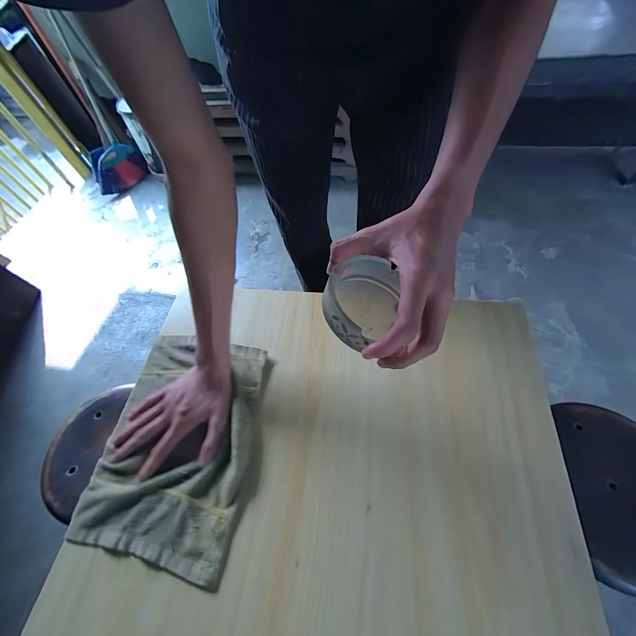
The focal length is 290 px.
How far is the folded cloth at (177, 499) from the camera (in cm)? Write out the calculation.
Opposite edges: (237, 345), (158, 568)
Actual size ≈ 33.2 cm
Apparent size = √((237 − 158)² + (568 − 345)²) = 237 px
Distance = focal length × actual size / apparent size = 290 × 33.2 / 237 = 40.6 cm
